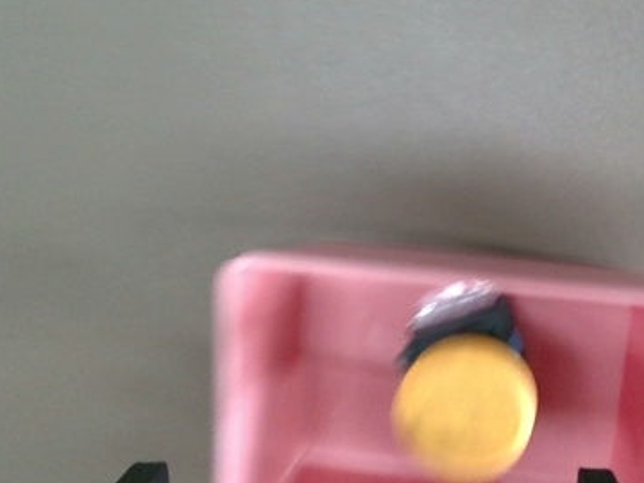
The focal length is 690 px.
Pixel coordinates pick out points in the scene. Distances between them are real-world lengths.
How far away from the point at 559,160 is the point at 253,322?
12.6cm

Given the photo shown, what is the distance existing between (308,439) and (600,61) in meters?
0.186

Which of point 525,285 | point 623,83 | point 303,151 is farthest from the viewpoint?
point 303,151

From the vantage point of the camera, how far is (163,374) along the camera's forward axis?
0.300m

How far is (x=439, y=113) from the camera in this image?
257 millimetres

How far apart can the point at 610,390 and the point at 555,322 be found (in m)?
0.036

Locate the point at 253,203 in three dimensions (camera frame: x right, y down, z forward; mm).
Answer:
(-26, -15, 278)

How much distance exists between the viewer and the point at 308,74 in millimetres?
265

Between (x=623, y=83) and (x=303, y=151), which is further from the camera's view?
(x=303, y=151)

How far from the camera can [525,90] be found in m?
0.248

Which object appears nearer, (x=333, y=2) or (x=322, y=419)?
(x=333, y=2)

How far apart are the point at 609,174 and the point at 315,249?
0.370 feet

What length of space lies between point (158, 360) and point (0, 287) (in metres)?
0.072

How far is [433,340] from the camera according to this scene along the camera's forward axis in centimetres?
24.2

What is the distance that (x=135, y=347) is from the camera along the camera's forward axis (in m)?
0.301

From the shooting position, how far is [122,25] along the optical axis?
0.277 metres

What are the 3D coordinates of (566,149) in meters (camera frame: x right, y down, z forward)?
(0.091, -0.034, 0.249)

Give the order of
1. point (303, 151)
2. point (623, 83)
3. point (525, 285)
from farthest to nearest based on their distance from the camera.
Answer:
point (303, 151) → point (623, 83) → point (525, 285)

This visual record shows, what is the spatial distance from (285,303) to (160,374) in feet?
0.265

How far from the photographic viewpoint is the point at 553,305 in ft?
0.839

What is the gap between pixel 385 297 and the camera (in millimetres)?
269

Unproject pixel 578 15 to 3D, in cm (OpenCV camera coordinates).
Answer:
(9.3, -8.2, 23.9)
